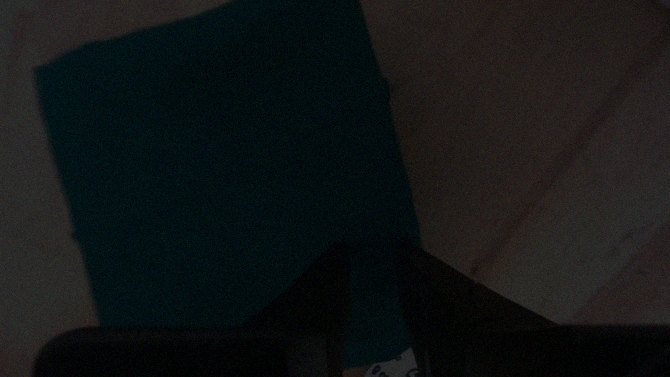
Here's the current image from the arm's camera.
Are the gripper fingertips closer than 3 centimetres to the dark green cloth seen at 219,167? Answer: no
